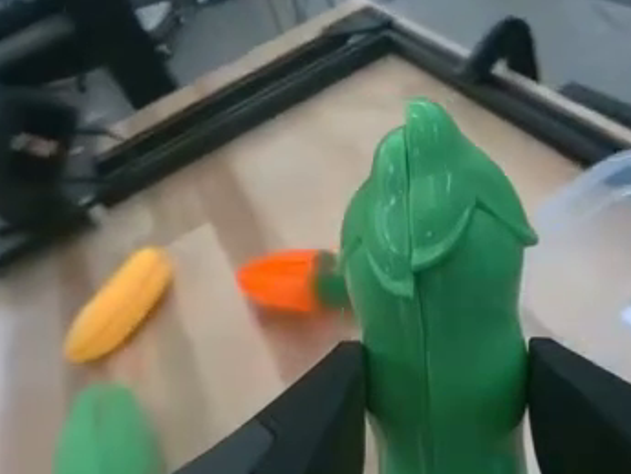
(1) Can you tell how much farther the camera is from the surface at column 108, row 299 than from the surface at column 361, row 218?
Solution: Roughly 31.5 cm farther from the camera.
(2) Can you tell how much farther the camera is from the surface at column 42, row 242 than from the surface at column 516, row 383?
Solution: Roughly 45.6 cm farther from the camera.
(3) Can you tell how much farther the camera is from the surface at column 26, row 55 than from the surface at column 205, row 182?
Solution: Roughly 34.3 cm farther from the camera.
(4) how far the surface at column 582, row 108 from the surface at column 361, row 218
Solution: Close to 35.5 cm.
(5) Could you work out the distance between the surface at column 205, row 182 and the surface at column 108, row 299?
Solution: My estimate is 15.6 cm.
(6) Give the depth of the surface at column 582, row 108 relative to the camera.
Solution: Close to 39.4 cm.
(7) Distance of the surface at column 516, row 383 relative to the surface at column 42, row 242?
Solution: Roughly 52.9 cm.
